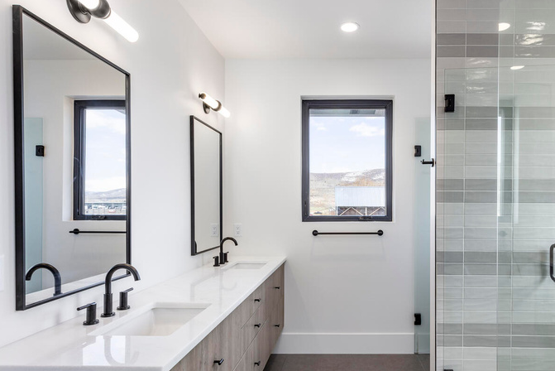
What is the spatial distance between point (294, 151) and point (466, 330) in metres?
1.96

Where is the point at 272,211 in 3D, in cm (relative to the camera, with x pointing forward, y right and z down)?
(325, -2, 24)

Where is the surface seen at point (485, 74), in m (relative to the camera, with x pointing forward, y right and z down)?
(2.04, 1.23, -0.65)

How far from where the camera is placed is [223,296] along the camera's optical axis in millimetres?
1790

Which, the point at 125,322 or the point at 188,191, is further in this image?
the point at 188,191

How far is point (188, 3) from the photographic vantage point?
251cm

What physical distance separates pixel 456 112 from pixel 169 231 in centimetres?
184

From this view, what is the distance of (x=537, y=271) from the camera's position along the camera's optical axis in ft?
3.71

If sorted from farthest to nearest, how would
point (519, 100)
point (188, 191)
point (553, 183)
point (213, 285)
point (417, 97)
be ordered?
point (417, 97) > point (188, 191) > point (213, 285) > point (519, 100) > point (553, 183)

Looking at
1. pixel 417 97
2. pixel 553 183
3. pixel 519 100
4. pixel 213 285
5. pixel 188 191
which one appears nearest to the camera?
pixel 553 183

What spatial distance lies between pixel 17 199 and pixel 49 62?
1.60 feet

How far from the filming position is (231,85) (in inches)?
133

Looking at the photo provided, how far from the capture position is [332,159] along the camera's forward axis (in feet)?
10.9

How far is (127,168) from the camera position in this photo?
1.84m

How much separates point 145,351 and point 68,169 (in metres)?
0.74

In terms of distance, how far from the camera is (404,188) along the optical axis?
3.05 meters

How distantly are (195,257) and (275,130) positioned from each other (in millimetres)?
1307

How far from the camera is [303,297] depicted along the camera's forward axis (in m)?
3.15

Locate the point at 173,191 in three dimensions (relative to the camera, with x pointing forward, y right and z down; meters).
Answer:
(2.35, -0.61, 0.05)

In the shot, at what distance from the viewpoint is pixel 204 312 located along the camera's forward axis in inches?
60.0

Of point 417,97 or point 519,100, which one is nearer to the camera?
point 519,100

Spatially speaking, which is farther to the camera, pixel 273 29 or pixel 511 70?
pixel 273 29

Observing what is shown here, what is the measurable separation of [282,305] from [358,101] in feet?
6.27
